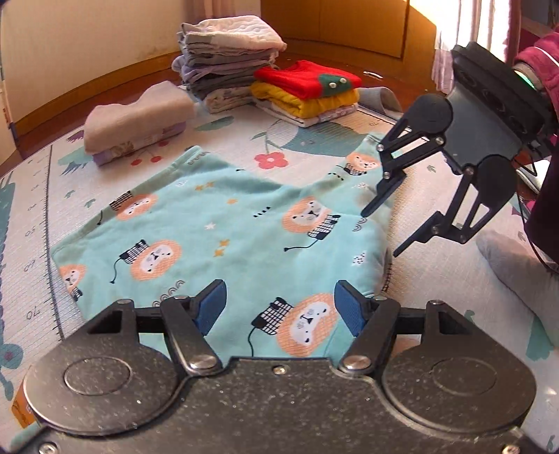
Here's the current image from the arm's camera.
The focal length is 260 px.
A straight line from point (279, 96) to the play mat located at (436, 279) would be 470 millimeters long.
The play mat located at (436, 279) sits 269 millimeters from the camera.
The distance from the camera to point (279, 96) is 522 millimeters.
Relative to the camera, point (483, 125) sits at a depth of 161 millimeters.
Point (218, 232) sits 314 millimeters from the camera.
